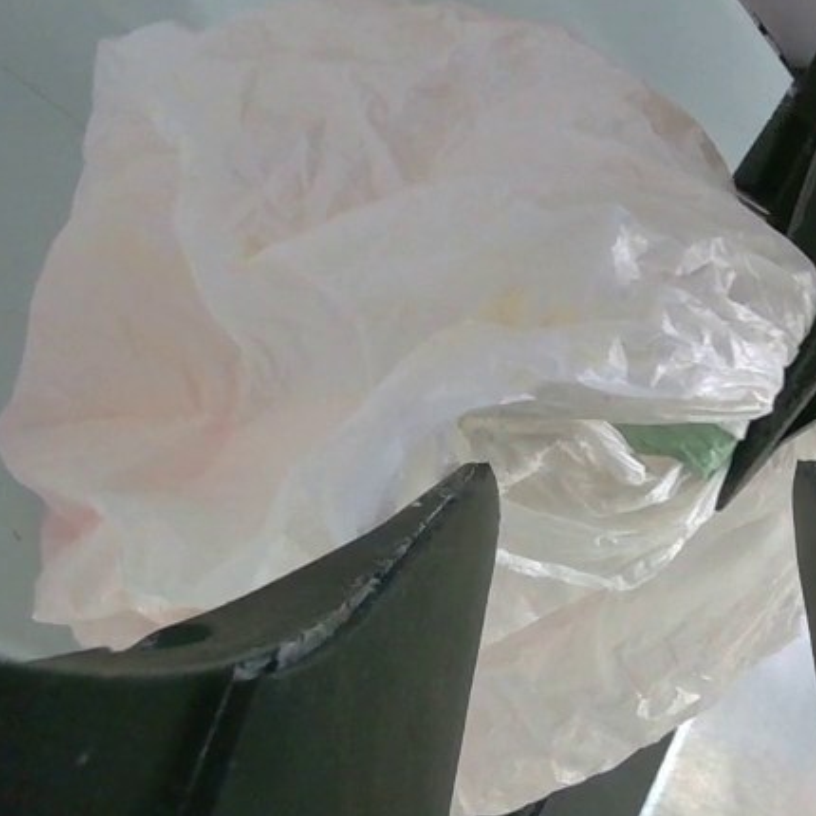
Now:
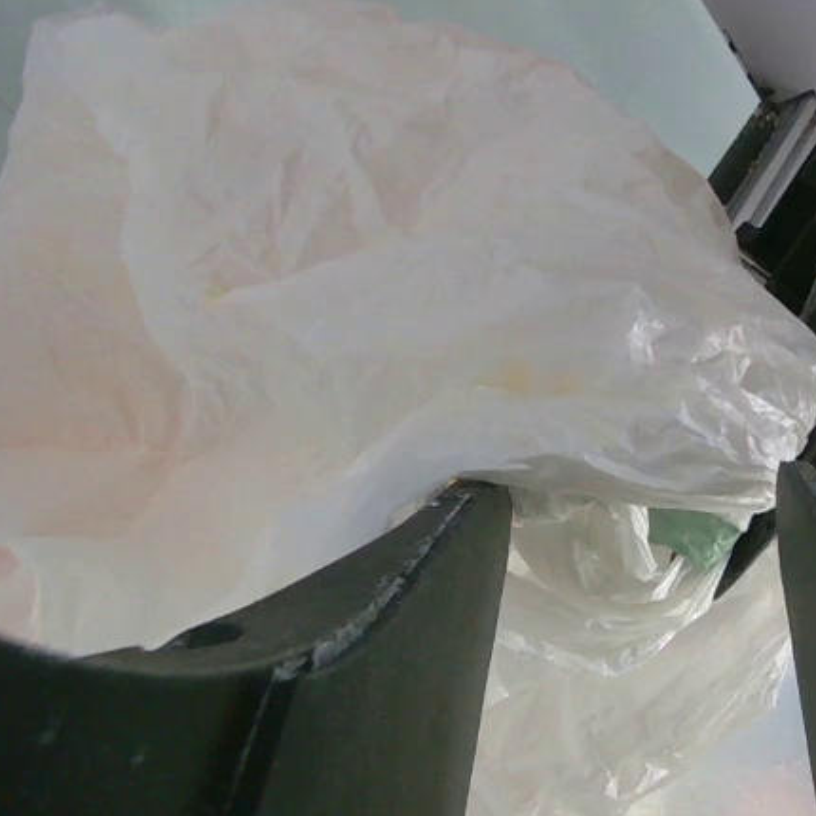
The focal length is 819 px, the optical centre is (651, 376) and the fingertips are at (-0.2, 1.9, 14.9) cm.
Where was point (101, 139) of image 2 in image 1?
[156, 134]
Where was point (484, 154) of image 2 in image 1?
[490, 117]
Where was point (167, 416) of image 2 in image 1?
[226, 384]
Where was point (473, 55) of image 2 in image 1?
[476, 27]
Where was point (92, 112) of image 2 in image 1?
[148, 114]
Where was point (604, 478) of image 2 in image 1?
[596, 396]
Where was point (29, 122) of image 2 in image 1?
[98, 130]
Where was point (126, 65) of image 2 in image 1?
[172, 64]
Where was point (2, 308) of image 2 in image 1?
[83, 297]
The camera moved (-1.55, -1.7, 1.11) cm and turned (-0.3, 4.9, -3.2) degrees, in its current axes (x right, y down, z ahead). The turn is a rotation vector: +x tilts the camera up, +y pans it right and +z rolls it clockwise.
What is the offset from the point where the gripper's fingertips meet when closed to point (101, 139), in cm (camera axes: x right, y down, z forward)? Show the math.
Same point in image 1: (156, 134)
Lens distortion: small
With the camera's turn undone = (156, 134) rotated by (0.3, -4.9, 3.2) degrees = (70, 84)
Disparity in y = 84 - 139 = -55 px
Pixels from centre = 84 - 376 = -292 px
Depth = (focal length * move down - pixels from centre * move ahead) / disparity = (819 * (-1.7) - (-292) * 1.11) / (-55) = (-1392.3 - (-324.12)) / (-55) = -1068.18 / (-55) = 19.4 cm
Right of the camera: about -13.2 cm
Down from the camera: about -5.7 cm
Offset = (right, down, depth) - fingertips = (-13.2, -5.7, 19.4) - (-0.2, 1.9, 14.9) = (-13.0, -7.6, 4.5) cm
Between the fingers? no
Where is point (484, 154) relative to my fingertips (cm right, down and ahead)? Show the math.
Same point in image 1: (490, 117)
Lens distortion: small
With the camera's turn undone = (490, 117) rotated by (0.3, -4.9, 3.2) degrees = (431, 96)
Disparity in y = 96 - 154 = -58 px
Pixels from centre = 96 - 376 = -280 px
Depth = (focal length * move down - pixels from centre * move ahead) / disparity = (819 * (-1.7) - (-280) * 1.11) / (-58) = (-1392.3 - (-310.8)) / (-58) = -1081.5 / (-58) = 18.6 cm
Right of the camera = (x - centre x) * depth / focal length = (484 - 651) * 18.6 / 819 = -3.8 cm
Down from the camera = (y - centre y) * depth / focal length = (154 - 376) * 18.6 / 819 = -5.0 cm
Offset = (right, down, depth) - fingertips = (-3.8, -5.0, 18.6) - (-0.2, 1.9, 14.9) = (-3.6, -6.9, 3.7) cm
Between the fingers? no
